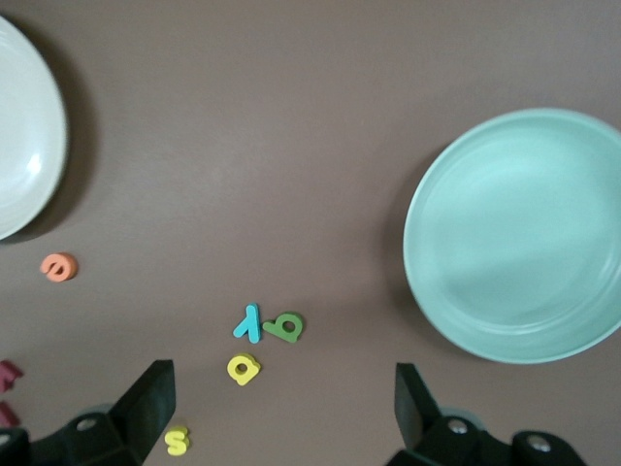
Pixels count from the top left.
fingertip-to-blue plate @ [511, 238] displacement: 178 mm right, 39 mm up, 151 mm forward.
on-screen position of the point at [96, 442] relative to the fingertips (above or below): Below.
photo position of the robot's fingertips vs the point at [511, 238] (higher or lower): Lower.
